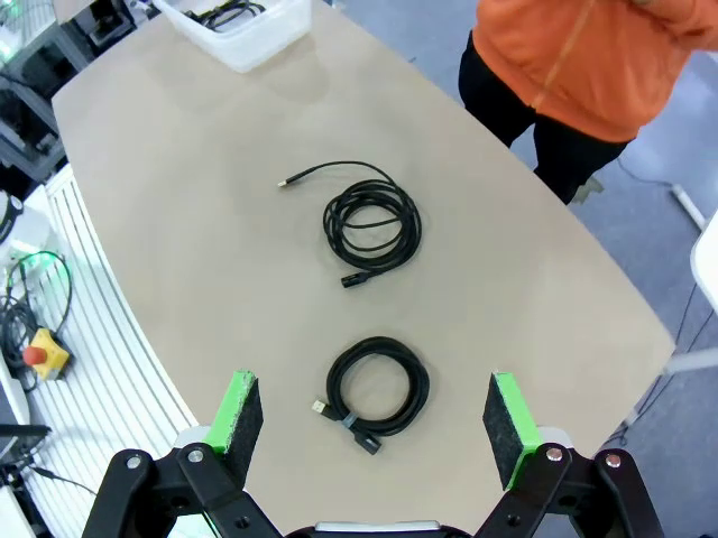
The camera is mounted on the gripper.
- Tell me how far into the scene point 650,165 sits, measured from the camera.
A: 6032 millimetres B: 2423 millimetres C: 1535 millimetres D: 3823 millimetres
- C
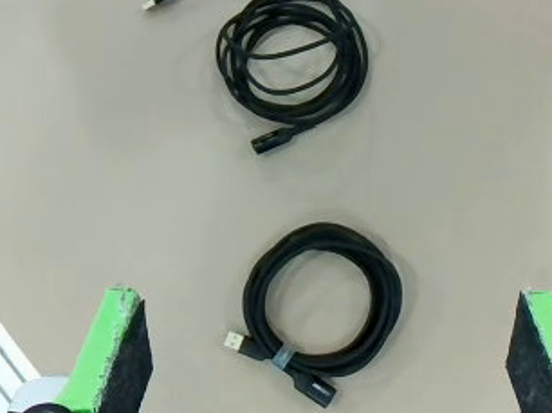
- Tell me how far into the scene point 40,327 sits, measured from the camera.
A: 158 millimetres B: 239 millimetres C: 359 millimetres D: 542 millimetres
- D
